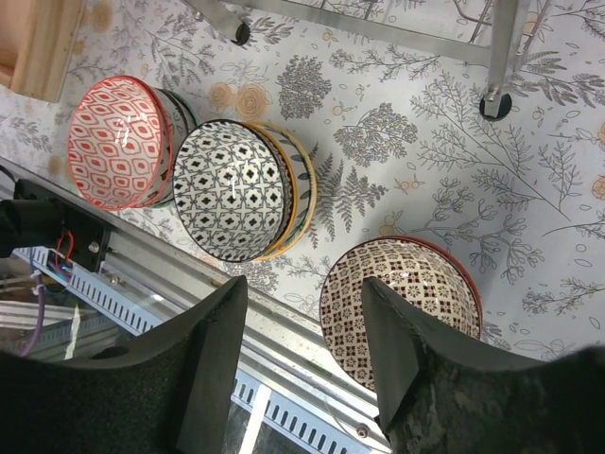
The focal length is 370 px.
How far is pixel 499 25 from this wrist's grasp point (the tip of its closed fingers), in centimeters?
13.9

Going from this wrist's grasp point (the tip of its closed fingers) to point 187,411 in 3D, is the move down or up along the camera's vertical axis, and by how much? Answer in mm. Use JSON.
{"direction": "down", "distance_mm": 21}

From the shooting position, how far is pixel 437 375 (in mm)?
69

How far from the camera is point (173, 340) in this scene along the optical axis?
0.259 ft

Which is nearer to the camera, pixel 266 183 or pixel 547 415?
pixel 547 415

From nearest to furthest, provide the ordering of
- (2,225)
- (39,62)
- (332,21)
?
(332,21) → (2,225) → (39,62)

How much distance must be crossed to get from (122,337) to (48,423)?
49.8 cm

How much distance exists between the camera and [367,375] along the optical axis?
0.906 feet

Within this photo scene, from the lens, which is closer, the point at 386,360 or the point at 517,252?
the point at 386,360

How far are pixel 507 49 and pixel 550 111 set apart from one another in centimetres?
13.7

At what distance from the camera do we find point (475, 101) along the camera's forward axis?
0.30 meters

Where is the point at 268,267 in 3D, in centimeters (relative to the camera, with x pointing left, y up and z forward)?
(3.9, -3.7, 38.8)

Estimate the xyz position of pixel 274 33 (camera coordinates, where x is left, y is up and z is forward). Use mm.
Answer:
(32, 202, 374)

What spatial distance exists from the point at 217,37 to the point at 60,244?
0.35 meters

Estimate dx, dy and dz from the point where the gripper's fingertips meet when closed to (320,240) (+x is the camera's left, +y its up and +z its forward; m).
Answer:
(-0.015, 0.010, 0.214)

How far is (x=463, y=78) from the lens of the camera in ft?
1.00

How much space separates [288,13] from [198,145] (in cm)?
17.3

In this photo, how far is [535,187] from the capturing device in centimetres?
28.8

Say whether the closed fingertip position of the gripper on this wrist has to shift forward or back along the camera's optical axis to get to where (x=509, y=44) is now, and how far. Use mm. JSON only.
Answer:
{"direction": "forward", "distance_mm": 25}

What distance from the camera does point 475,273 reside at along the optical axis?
30.9cm

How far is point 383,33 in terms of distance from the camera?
1.066 ft

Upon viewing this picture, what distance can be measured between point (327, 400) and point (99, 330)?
33.1 centimetres

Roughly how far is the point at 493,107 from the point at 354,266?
157 millimetres

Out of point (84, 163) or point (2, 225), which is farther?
point (2, 225)

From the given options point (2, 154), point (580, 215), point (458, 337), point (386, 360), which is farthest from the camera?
point (2, 154)

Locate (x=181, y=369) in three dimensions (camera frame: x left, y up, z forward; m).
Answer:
(0.027, -0.029, 0.079)

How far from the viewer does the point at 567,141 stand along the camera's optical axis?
0.28m
